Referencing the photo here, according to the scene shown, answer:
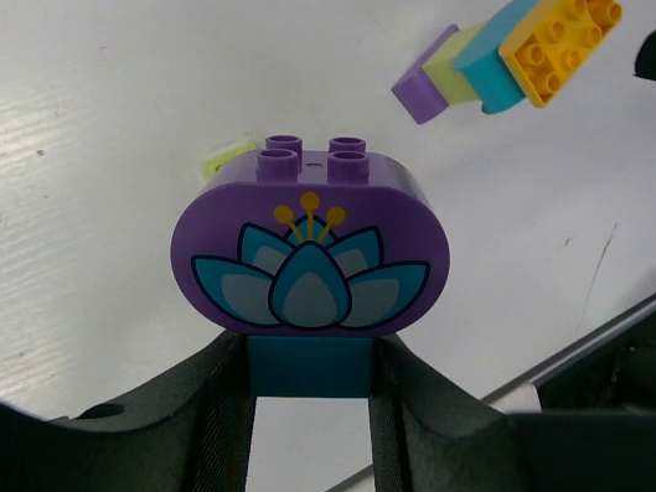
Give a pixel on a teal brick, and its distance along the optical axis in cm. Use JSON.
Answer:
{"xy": [311, 367], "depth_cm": 12.2}

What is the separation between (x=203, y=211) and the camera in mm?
103

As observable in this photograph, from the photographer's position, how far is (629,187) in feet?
1.34

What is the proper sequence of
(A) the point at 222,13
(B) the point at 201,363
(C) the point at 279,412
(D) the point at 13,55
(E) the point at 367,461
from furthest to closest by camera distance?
(E) the point at 367,461 > (C) the point at 279,412 > (A) the point at 222,13 > (D) the point at 13,55 > (B) the point at 201,363

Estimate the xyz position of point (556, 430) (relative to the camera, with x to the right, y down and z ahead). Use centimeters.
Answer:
(1.6, 1.3, 3.3)

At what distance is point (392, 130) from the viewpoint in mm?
324

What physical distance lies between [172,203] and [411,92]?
0.17 m

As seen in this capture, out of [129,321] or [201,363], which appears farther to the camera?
[129,321]

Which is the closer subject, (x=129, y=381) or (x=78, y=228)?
(x=78, y=228)

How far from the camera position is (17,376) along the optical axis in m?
0.27

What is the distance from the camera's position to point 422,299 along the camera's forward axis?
0.11 metres

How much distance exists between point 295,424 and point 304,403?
1.6cm

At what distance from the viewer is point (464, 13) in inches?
13.05

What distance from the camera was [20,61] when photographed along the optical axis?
0.809ft

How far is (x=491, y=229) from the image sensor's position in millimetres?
364

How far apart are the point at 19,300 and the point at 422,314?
9.41 inches

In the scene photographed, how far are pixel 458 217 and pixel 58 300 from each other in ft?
0.86

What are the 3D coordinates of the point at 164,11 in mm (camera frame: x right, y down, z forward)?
(-89, -127, 267)
